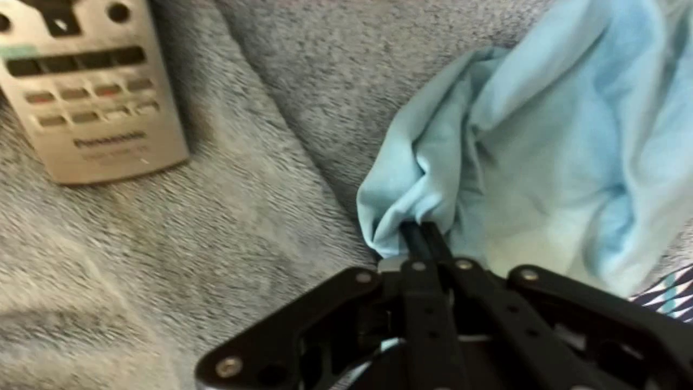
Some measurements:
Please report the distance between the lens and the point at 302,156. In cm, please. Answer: 18.9 centimeters
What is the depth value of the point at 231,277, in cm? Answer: 20.1 centimeters
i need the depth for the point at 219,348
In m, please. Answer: 0.092 meters
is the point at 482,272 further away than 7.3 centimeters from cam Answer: yes
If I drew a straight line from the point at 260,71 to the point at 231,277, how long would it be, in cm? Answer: 10.2 centimeters
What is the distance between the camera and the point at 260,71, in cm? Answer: 17.8 centimeters
